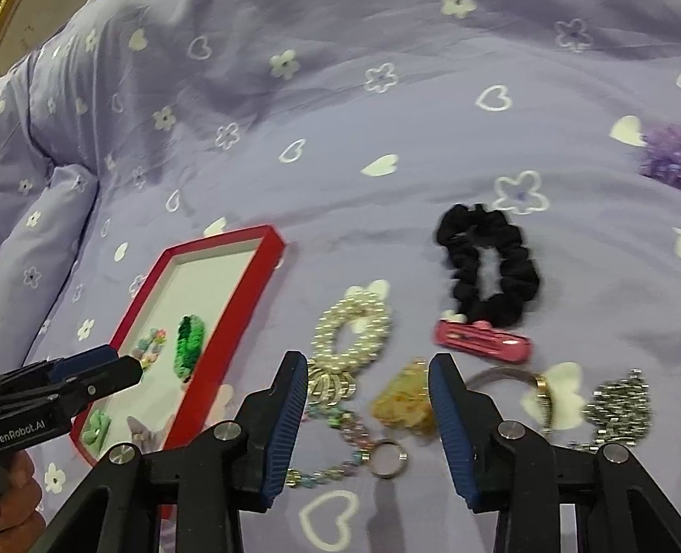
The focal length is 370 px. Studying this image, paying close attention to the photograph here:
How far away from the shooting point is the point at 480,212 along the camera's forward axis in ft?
0.751

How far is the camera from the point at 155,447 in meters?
0.275

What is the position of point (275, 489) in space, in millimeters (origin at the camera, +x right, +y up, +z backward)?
(-15, -48, -71)

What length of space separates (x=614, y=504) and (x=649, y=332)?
0.503ft

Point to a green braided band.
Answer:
(188, 338)

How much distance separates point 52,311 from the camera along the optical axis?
0.606 m

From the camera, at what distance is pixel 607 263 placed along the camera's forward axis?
18.4cm

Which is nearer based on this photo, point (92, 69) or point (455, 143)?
point (455, 143)

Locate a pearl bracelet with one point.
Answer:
[352, 328]

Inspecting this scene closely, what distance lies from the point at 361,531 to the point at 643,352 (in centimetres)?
18.0

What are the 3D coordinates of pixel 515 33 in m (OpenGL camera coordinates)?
(0.197, 0.280, -0.317)

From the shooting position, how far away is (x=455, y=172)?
0.294m

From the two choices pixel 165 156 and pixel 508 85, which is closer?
pixel 508 85

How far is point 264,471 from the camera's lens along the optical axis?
71mm

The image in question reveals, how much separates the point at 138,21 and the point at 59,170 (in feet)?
1.562

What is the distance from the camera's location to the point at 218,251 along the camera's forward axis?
16.36 inches

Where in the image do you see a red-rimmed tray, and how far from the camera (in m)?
(237, 335), 0.305 m

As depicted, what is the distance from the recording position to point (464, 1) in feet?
1.069

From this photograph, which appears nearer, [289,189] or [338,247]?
[338,247]

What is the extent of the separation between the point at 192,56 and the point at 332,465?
1.826 feet
